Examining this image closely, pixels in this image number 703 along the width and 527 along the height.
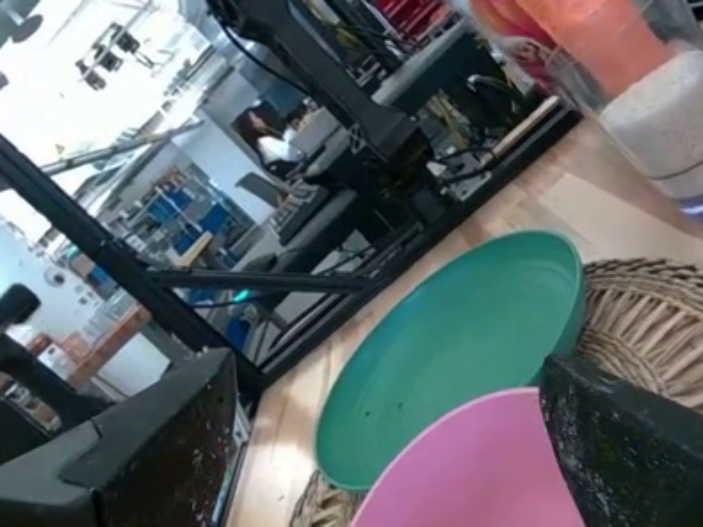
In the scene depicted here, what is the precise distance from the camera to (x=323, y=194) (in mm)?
1288

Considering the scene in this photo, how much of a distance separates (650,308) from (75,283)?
3.111 metres

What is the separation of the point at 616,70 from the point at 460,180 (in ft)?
1.429

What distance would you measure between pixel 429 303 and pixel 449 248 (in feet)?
0.666

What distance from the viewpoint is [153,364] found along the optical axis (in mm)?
3352

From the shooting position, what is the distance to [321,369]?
73.8 cm

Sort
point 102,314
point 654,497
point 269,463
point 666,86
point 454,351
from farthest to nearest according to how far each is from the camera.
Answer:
point 102,314
point 269,463
point 454,351
point 666,86
point 654,497

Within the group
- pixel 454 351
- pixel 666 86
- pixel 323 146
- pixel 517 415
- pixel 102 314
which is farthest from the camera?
pixel 102 314

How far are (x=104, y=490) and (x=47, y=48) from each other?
4.905 metres

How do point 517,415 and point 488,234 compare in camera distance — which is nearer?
point 517,415

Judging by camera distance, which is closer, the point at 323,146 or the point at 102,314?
the point at 323,146

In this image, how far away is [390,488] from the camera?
11.31 inches

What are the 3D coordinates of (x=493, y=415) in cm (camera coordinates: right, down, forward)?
(6.7, 7.2, 27.2)

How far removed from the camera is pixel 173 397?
8.1 cm

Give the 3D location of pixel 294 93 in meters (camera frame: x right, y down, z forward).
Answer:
(-0.158, -0.469, 1.599)

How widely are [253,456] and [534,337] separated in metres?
0.409

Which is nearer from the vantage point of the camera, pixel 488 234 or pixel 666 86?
pixel 666 86

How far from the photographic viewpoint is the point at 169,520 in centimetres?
7.8

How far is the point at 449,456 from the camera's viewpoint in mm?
282

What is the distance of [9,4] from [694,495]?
4.493m

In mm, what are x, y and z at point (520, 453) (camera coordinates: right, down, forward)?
(80, 90, 270)

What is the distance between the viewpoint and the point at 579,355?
1.249ft

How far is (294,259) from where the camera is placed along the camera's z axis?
46.27 inches
